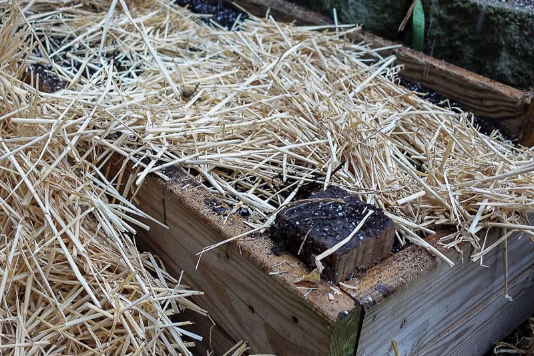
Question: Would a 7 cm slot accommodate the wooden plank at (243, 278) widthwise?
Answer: no

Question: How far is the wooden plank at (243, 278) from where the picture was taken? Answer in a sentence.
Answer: The wooden plank at (243, 278) sits about 102.8 cm away.

